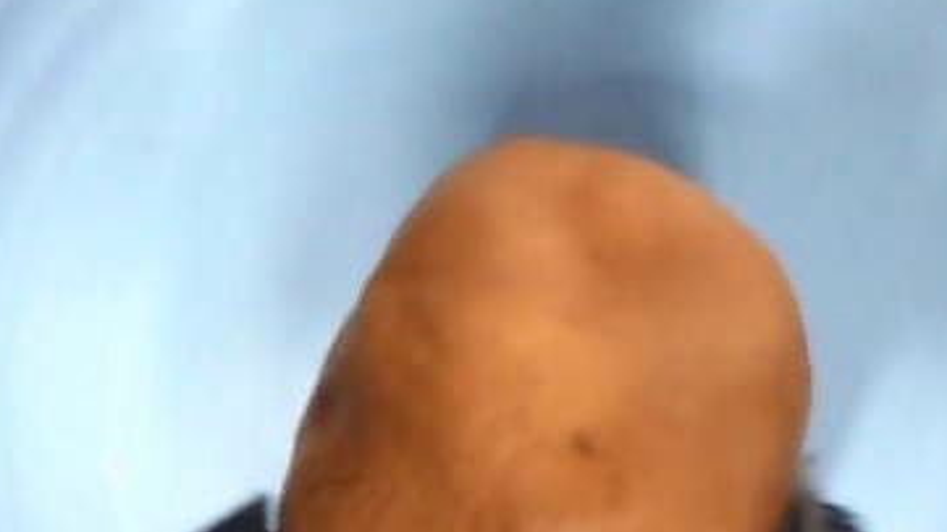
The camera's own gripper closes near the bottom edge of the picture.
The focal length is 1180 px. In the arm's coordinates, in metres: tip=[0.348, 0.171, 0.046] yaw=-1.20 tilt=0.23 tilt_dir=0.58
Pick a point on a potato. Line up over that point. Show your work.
Potato: at (533, 512)
Where the gripper would land: (536, 526)
Offset right in the image: about 0.001 m
Offset up in the image: about 0.011 m
Image right, in the arm's axes = (cos(yaw), sin(yaw)) = (cos(-1.20), sin(-1.20)) = (0.362, -0.932)
Image up, in the arm's axes = (-sin(yaw), cos(yaw)) = (0.932, 0.362)
Move = offset right * image right + offset up * image up = 0.001 * (0.362, -0.932) + 0.011 * (0.932, 0.362) = (0.011, 0.003) m
Goal = tip + move = (0.348, 0.171) + (0.011, 0.003) = (0.359, 0.174) m
Distance to move = sqrt(0.011^2 + 0.003^2) = 0.011 m
Lined up to begin with (within 0.02 m)? 0.011 < 0.02, so yes
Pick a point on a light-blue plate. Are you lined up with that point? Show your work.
Light-blue plate: at (17, 195)
Where the gripper would land: (536, 526)
Offset right in the image: about -0.069 m
Offset up in the image: about 0.035 m
Image right, in the arm's axes = (cos(yaw), sin(yaw)) = (cos(-1.20), sin(-1.20)) = (0.362, -0.932)
Image up, in the arm's axes = (-sin(yaw), cos(yaw)) = (0.932, 0.362)
Move = offset right * image right + offset up * image up = -0.069 * (0.362, -0.932) + 0.035 * (0.932, 0.362) = (0.008, 0.077) m
Goal = tip + move = (0.348, 0.171) + (0.008, 0.077) = (0.356, 0.248) m
Distance to move = sqrt(0.008^2 + 0.077^2) = 0.077 m
Lined up (within 0.02 m)? 0.077 >= 0.02, so no
